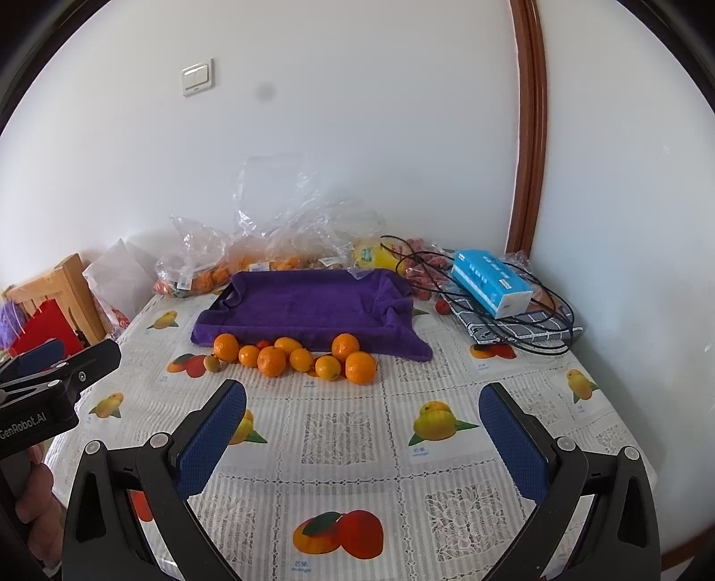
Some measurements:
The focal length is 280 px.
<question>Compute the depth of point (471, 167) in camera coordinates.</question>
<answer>57.8 centimeters.</answer>
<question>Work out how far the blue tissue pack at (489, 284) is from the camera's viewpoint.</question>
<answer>44.5 centimeters.</answer>
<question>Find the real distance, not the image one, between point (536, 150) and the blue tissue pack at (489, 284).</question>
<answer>40.3 centimeters.</answer>
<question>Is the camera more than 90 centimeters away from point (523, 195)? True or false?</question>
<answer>False.</answer>
